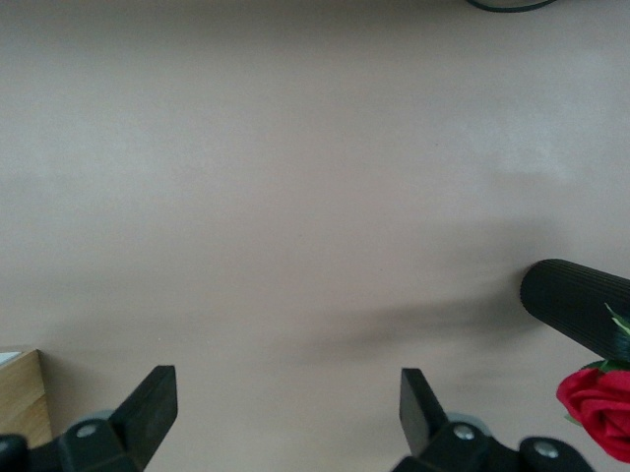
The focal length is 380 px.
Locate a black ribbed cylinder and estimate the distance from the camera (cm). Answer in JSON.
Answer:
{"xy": [576, 306], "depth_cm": 44.9}

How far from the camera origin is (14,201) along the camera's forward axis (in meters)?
0.56

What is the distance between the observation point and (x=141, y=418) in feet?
0.39

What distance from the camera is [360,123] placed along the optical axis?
0.55 metres

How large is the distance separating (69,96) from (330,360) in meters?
0.55

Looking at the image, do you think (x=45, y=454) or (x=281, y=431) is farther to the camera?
(x=281, y=431)

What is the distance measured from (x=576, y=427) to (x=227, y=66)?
772 millimetres

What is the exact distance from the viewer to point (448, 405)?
60.0cm

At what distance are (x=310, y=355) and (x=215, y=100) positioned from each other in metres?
0.41

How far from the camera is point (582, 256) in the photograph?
569 millimetres

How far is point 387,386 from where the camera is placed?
1.958 feet

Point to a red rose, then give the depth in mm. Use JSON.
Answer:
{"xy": [598, 398], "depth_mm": 238}

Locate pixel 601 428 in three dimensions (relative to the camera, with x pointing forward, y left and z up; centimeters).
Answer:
(23.6, -17.8, -11.9)

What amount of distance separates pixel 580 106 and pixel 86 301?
79.0 cm

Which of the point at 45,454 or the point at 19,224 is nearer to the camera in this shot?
the point at 45,454

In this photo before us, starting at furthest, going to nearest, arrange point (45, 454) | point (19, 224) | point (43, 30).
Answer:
point (19, 224)
point (43, 30)
point (45, 454)

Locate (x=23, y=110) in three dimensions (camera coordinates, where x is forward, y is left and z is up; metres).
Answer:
(0.547, 0.427, 0.184)

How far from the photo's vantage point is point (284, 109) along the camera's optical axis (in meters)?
0.55

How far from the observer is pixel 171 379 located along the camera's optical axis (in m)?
0.15
